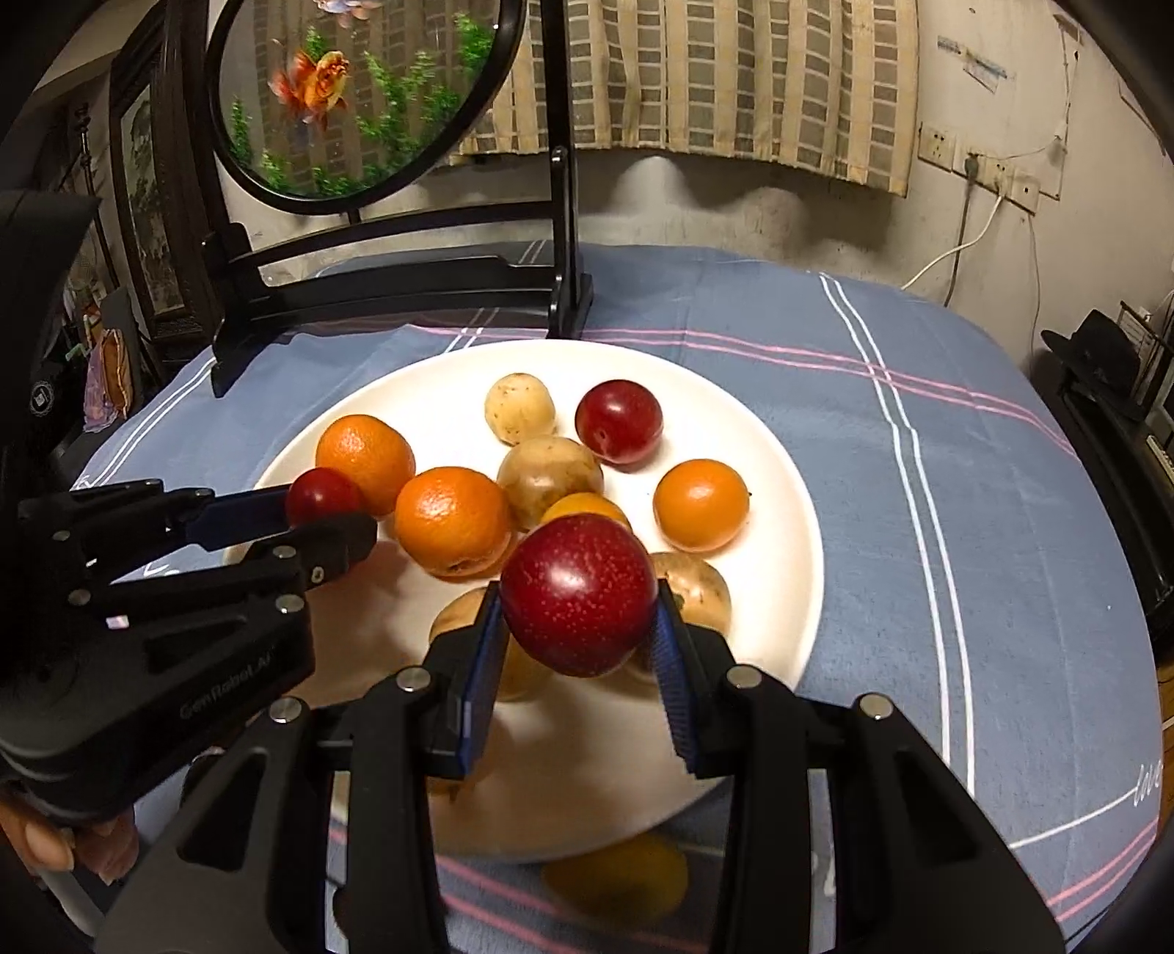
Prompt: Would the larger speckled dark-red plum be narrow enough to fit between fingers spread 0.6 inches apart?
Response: No

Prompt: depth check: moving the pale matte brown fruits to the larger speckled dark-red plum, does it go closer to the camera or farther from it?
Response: Closer

